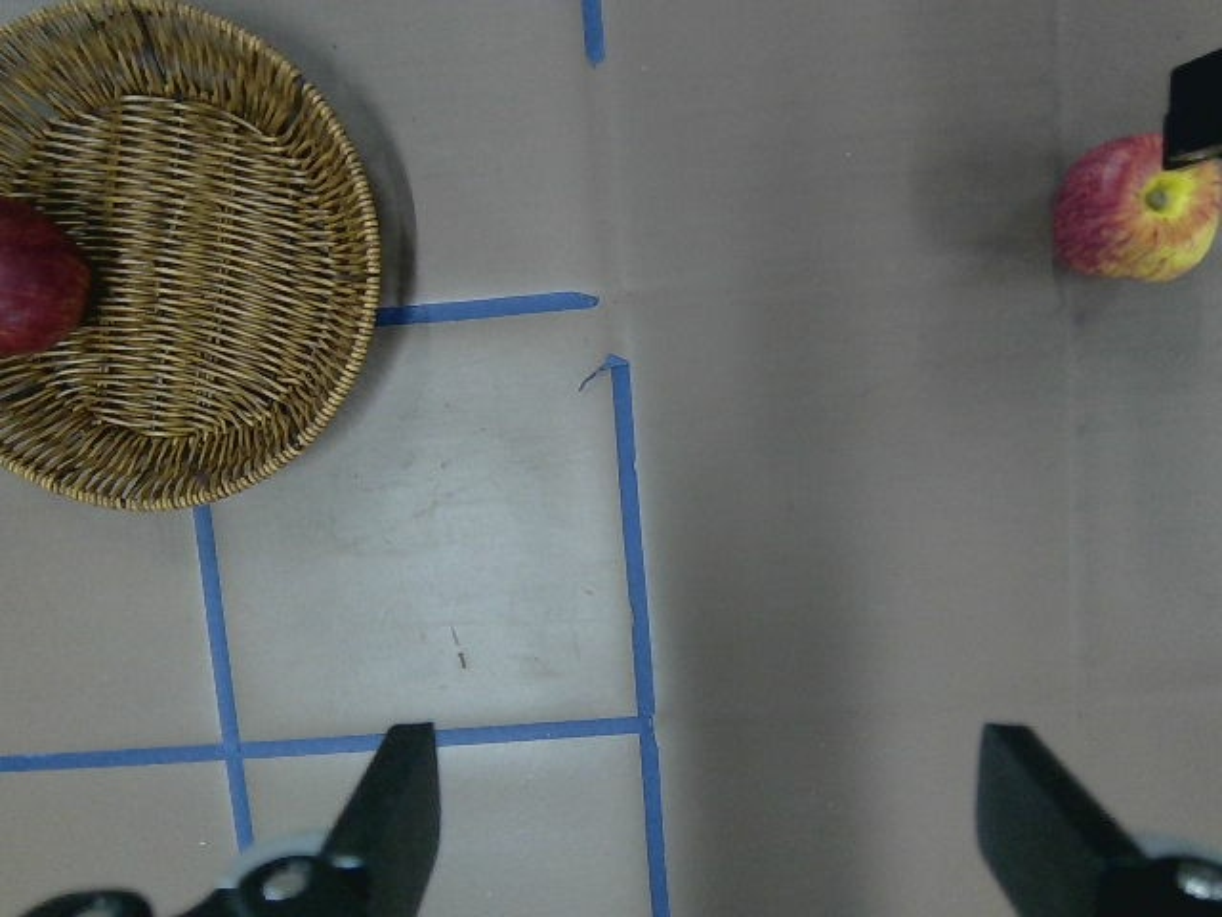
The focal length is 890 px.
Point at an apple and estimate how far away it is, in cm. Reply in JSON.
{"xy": [1131, 218], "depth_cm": 41.7}
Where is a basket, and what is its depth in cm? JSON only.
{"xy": [201, 172], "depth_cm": 46.1}
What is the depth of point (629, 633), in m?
0.494
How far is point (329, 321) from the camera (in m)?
0.465
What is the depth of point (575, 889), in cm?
51.6
